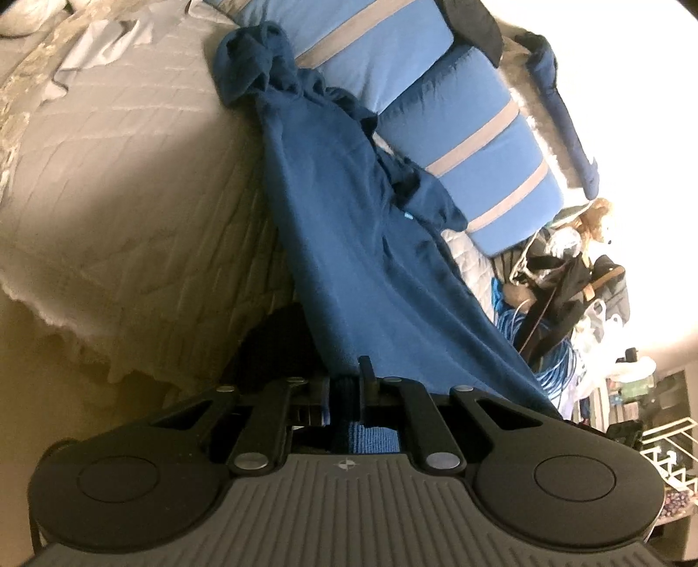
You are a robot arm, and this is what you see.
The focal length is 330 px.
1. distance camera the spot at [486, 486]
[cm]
around 5.0 cm
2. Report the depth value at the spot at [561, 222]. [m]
around 0.928 m
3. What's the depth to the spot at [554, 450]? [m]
around 0.056 m
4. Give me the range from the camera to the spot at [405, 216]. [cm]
around 57.7 cm
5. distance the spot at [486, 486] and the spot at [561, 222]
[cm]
around 117.2 cm
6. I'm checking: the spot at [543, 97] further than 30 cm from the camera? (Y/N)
Y
